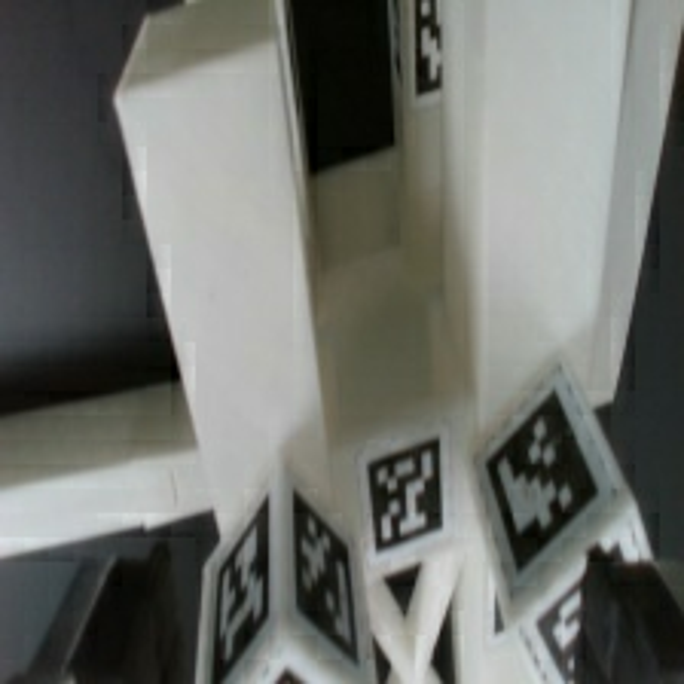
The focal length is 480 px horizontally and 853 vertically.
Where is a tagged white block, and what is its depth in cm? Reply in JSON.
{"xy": [282, 603], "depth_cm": 10.2}
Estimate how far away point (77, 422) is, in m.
0.215
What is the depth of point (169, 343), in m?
0.221
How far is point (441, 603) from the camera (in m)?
0.168
